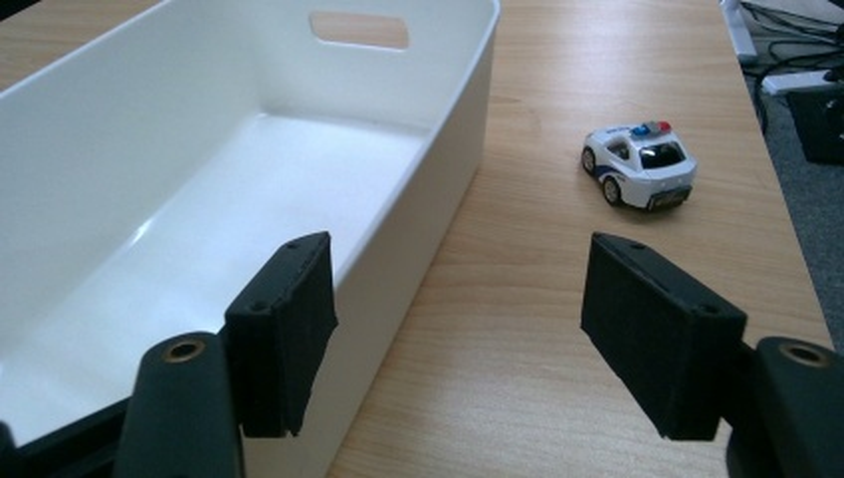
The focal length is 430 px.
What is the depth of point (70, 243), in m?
0.23
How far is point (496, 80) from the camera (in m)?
0.34
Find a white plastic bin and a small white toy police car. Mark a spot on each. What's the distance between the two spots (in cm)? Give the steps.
White plastic bin: pixel (221, 134), depth ~ 30.6 cm
Small white toy police car: pixel (637, 160), depth ~ 21.9 cm
Offset in the image plane ~ 25.4 cm
Depth offset = 30.6 - 21.9 = 8.7 cm
Distance = sqrt(offset in the image plane**2 + depth offset**2) = sqrt(25.4**2 + 8.7**2) = 26.8 cm
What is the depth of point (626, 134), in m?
0.23
